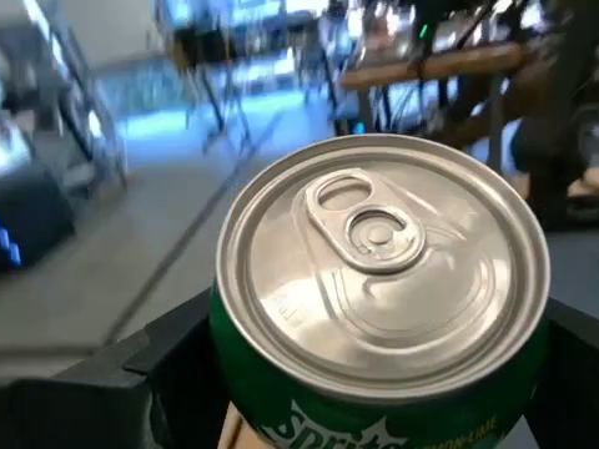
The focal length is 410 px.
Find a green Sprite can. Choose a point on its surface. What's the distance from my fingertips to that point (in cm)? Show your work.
Where the fingertips would meet: pixel (368, 299), depth ≈ 11.0 cm
Green Sprite can: pixel (378, 329), depth ≈ 6.8 cm
Forward = object depth - fingertip depth = 6.8 - 11.0 = -4.2 cm
Right of the fingertips ≈ -0.2 cm
Down from the fingertips ≈ -0.2 cm
Straight-line distance = √(forward² + right² + down²) = √((-4.2)² + (-0.2)² + (-0.2)²) = 4.2 cm
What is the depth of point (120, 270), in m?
2.310
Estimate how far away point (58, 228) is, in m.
2.780
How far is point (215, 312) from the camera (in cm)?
7.6
